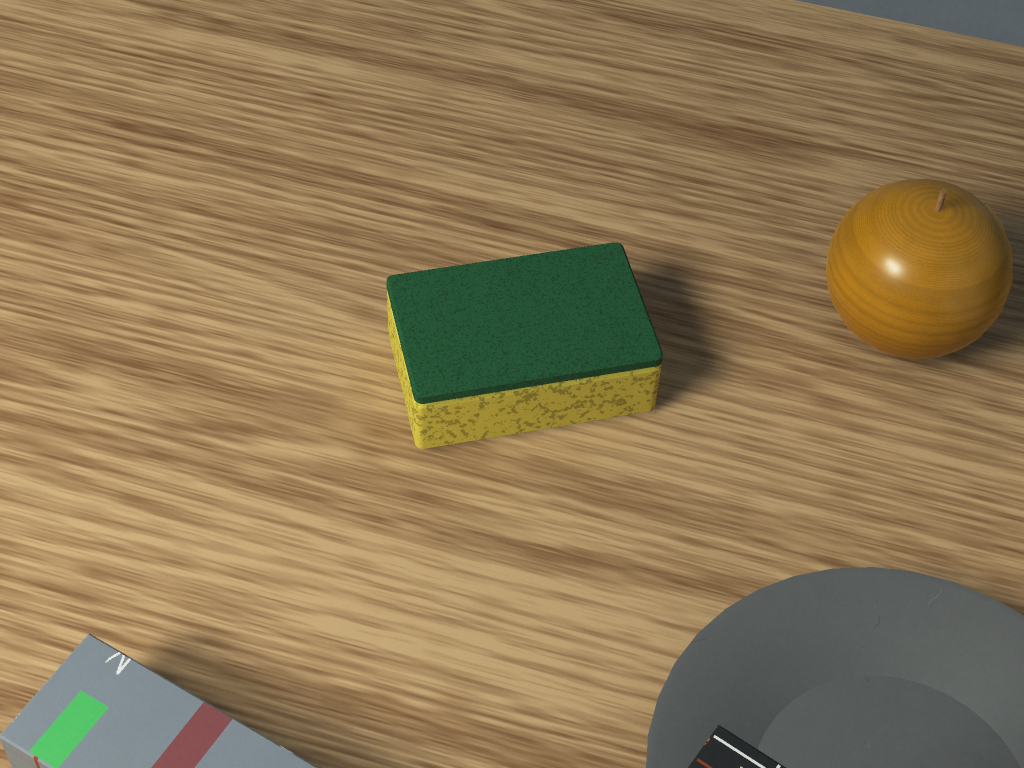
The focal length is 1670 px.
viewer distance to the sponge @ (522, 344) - 65.4 cm
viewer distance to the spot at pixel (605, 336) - 65.8 cm
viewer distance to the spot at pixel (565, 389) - 65.4 cm
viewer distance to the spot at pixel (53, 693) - 55.3 cm
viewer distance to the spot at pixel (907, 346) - 67.2 cm
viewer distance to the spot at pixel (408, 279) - 67.3 cm
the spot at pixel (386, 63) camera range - 81.0 cm
